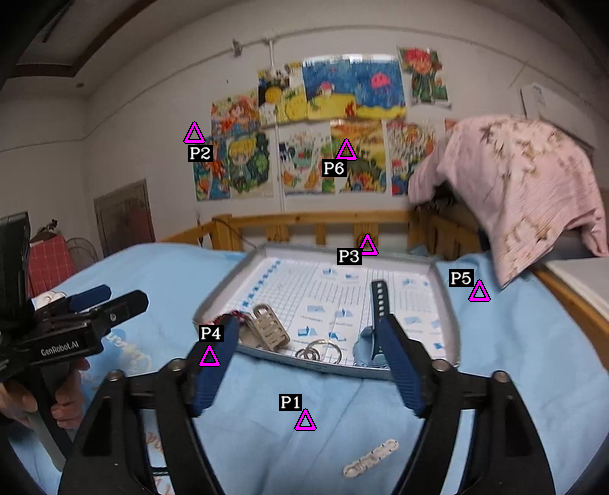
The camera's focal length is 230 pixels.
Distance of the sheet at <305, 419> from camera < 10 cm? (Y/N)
N
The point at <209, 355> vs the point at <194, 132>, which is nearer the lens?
the point at <209, 355>
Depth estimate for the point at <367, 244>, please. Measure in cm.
112.3 cm
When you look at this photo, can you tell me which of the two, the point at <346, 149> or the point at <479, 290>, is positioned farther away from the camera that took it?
the point at <346, 149>
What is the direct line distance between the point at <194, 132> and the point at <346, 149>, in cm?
90.3 cm
